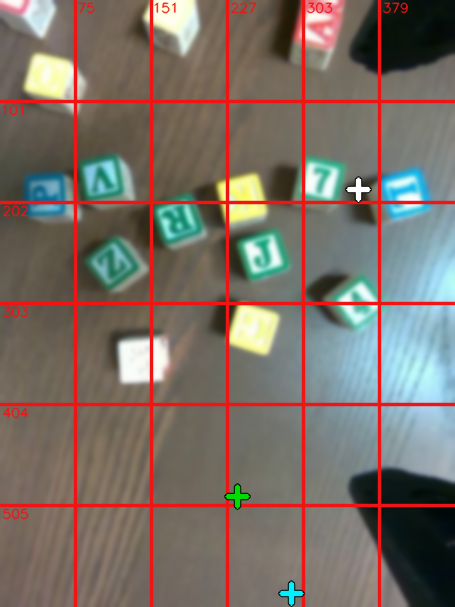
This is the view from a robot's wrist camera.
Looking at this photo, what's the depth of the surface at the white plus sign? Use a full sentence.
From the lens, the surface at the white plus sign is about 31.4 centimetres away.
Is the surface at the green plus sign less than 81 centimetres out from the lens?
yes
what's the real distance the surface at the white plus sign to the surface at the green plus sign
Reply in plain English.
Straight-line distance, the surface at the white plus sign to the surface at the green plus sign: 25.4 centimetres.
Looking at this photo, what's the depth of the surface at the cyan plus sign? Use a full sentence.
The photo places the surface at the cyan plus sign at a depth of 32.8 centimetres.
